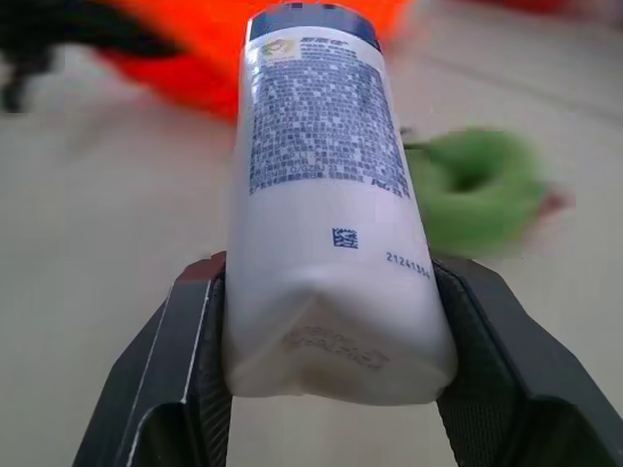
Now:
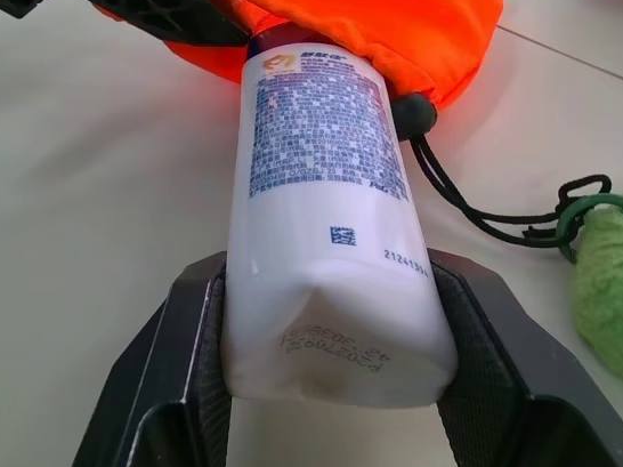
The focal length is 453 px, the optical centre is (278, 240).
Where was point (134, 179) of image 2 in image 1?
[77, 187]
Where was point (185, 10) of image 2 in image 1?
moved
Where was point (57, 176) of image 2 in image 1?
[18, 193]
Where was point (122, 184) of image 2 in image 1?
[69, 191]
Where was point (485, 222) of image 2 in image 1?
hidden
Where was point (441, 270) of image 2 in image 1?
on the gripper
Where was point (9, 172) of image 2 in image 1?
out of view
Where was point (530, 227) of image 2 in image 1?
hidden
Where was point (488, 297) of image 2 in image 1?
on the gripper
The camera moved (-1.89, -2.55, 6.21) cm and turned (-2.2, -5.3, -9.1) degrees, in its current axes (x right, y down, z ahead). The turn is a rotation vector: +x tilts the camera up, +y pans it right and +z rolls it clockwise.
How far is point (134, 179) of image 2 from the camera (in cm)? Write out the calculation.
Match in image 1: (77, 187)
Lens distortion: small
With the camera's turn undone = (77, 187) rotated by (2.2, 5.3, 9.1) degrees = (136, 144)
Shift in y = 144 − 179 = -35 px
Pixels from centre = 144 − 240 = -96 px
Depth = (focal length × move down − pixels from centre × move ahead) / shift = (453 × (-2.55) − (-96) × 6.21) / (-35) = (-1155.15 − (-596.16)) / (-35) = -558.99 / (-35) = 16.0 cm
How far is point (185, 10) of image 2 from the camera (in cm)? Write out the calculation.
Match in image 1: it moved, so can't triangulate
Estimated depth ≈ 13.6 cm
